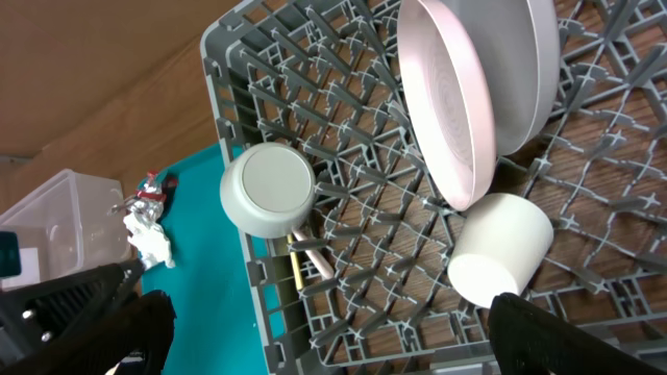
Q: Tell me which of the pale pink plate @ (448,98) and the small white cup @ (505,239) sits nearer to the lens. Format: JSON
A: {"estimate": "small white cup"}
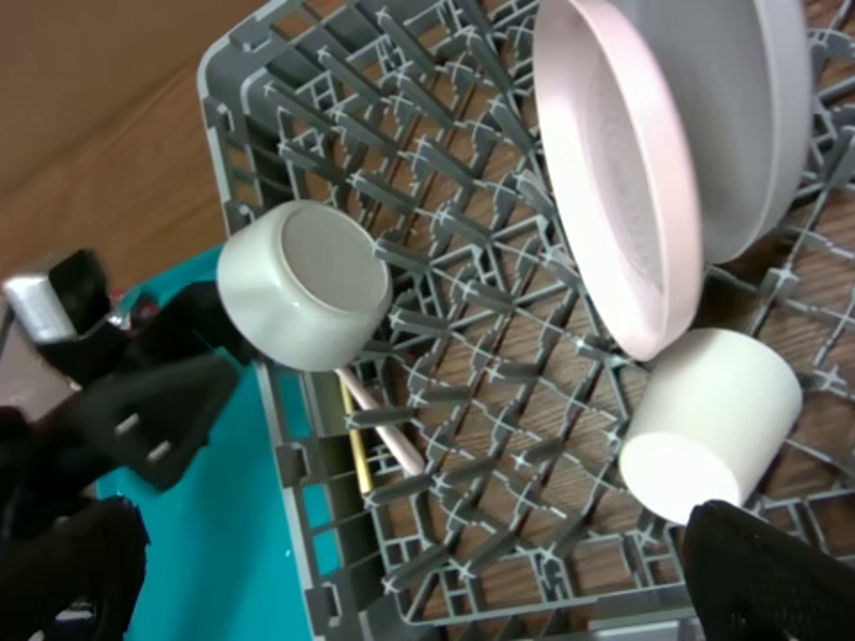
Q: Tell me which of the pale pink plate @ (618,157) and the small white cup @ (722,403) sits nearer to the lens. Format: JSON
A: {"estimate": "small white cup"}
